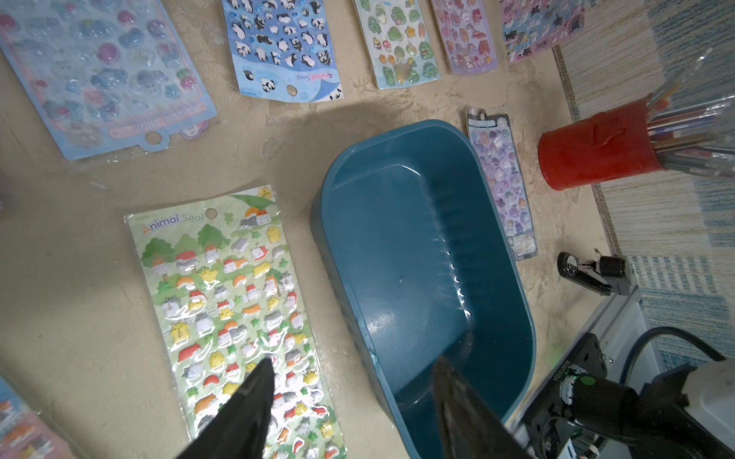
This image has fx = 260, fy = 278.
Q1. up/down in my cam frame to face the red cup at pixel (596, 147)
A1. Direction: up.

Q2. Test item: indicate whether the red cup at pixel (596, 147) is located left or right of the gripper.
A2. Going by the photo, right.

